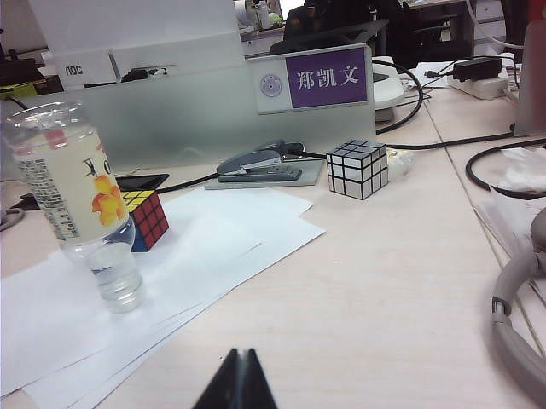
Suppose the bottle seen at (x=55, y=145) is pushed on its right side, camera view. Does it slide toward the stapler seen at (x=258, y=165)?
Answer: No.
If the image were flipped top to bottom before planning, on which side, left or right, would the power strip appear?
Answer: Right.
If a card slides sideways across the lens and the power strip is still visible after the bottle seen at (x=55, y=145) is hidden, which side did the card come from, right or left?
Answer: Left.
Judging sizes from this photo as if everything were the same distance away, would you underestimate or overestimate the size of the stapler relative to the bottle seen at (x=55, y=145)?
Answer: Underestimate.
